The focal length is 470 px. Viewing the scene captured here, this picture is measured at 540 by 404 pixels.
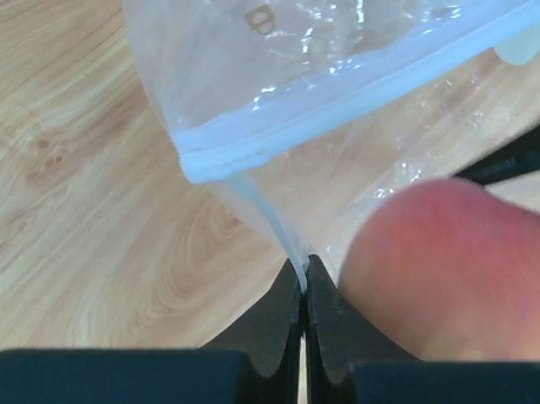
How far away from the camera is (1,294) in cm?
27.3

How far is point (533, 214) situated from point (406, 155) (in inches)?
8.61

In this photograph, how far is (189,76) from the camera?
0.278 meters

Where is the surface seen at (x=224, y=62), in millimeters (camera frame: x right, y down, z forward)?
(-27, -83, 279)

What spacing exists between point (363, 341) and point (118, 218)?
227mm

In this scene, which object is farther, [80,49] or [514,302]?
[80,49]

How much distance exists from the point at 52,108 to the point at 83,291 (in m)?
0.107

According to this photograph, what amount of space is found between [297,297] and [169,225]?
194mm

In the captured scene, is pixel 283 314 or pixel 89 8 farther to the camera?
pixel 89 8

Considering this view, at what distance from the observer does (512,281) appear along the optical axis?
89mm

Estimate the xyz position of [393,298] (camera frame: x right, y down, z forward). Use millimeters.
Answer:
(27, 21, 100)

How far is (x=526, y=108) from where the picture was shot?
1.081 ft

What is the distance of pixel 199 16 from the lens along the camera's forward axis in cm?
27.6

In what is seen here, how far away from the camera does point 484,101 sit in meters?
0.322

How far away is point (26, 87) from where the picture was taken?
264 mm

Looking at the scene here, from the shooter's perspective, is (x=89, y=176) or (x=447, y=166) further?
(x=447, y=166)

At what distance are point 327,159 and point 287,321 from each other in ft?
0.726

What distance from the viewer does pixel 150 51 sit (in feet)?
0.901

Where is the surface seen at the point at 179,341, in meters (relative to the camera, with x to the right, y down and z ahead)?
(-0.057, 0.088, 0.296)

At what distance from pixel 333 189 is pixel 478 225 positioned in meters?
0.210

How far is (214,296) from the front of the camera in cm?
29.8

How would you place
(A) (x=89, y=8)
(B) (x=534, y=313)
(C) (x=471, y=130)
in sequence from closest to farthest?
(B) (x=534, y=313) < (A) (x=89, y=8) < (C) (x=471, y=130)

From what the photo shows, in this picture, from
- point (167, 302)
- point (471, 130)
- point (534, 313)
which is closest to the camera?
point (534, 313)
